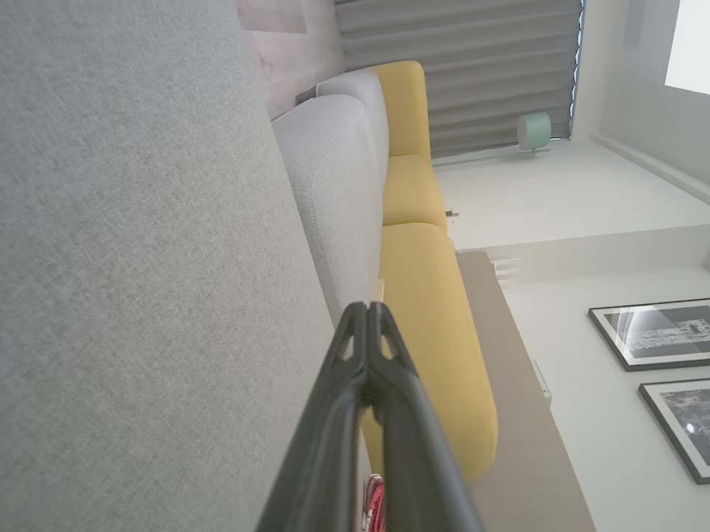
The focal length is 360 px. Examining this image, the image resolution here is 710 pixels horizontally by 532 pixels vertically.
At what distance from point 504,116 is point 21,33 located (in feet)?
13.210

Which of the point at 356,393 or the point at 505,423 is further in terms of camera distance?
the point at 505,423

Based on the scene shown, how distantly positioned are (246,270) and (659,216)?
2569mm

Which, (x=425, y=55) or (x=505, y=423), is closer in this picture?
(x=505, y=423)

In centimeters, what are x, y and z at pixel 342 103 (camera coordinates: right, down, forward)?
(-4.4, -58.0, 131.2)

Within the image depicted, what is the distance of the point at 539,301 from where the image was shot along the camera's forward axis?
6.531 feet

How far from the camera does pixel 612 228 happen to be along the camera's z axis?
200.0cm

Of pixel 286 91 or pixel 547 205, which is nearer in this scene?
pixel 286 91

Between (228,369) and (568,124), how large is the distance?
4235 mm

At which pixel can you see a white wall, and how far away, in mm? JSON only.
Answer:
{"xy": [602, 459], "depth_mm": 1208}

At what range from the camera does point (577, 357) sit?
1.614 metres

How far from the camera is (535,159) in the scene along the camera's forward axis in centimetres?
319.9

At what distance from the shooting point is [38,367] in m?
0.123

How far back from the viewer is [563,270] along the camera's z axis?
2.077m

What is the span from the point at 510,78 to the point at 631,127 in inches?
44.71

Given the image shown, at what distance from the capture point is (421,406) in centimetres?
6.8

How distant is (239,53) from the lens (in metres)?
0.325

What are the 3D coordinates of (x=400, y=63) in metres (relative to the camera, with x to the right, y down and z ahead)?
(0.332, -1.485, 2.674)
